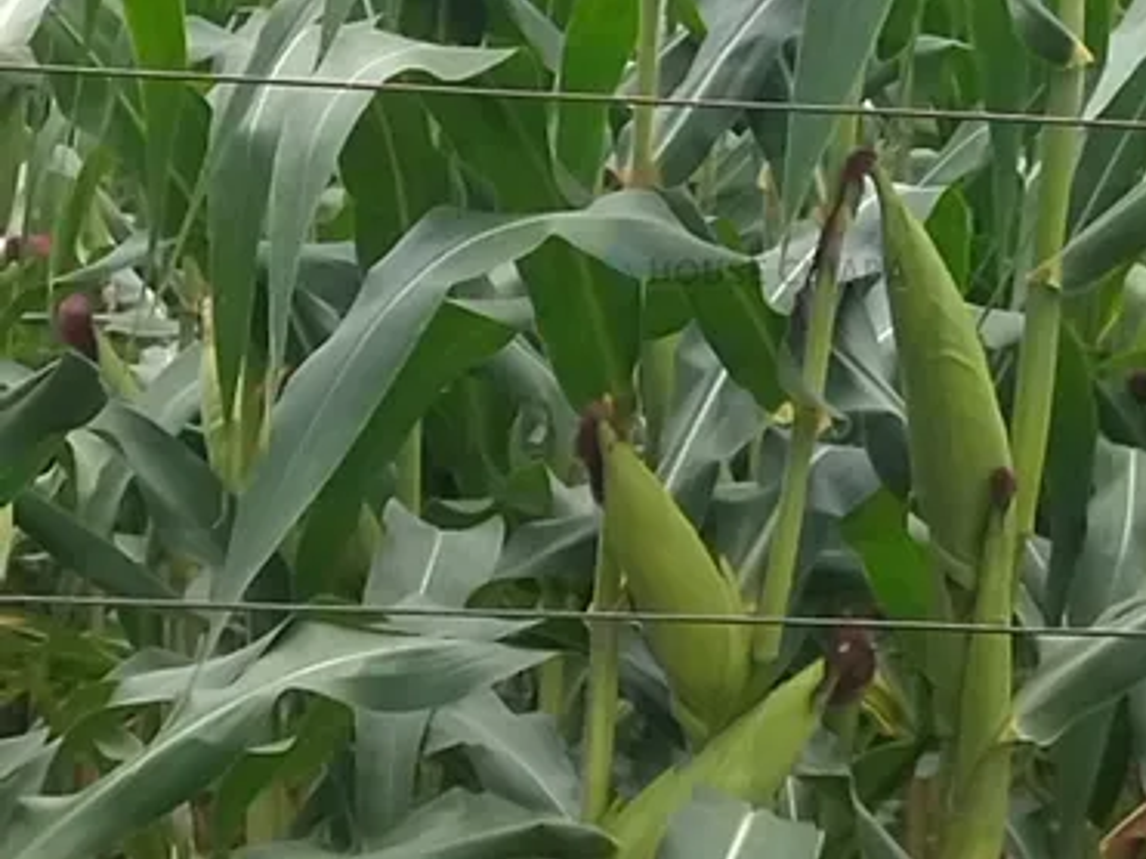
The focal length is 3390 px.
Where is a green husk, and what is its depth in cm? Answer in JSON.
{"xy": [943, 393], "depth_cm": 206.8}
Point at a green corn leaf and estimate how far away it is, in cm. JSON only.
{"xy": [396, 338], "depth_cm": 192.2}
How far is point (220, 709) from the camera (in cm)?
199.2
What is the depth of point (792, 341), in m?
2.10
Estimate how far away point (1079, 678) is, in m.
2.12
